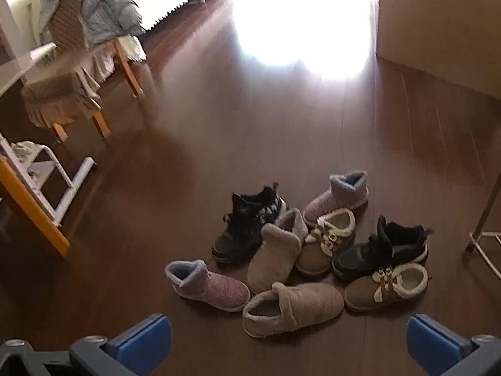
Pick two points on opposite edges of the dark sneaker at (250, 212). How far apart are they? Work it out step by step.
Actual span ≈ 28.3 cm
Edge pixels: (217, 260), (270, 186)
Apparent span = √((270 − 217)² + (260 − 186)²) = 91 px
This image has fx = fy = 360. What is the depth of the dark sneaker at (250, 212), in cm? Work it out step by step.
Depth = focal length × actual span / apparent span = 360 × 28.3 / 91 = 112.0 cm
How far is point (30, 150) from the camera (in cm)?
111.1
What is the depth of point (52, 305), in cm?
109.4
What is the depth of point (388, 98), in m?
1.591
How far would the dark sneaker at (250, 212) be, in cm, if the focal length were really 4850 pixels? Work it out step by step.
Depth = focal length × actual span / apparent span = 4850 × 28.3 / 91 = 1508.3 cm
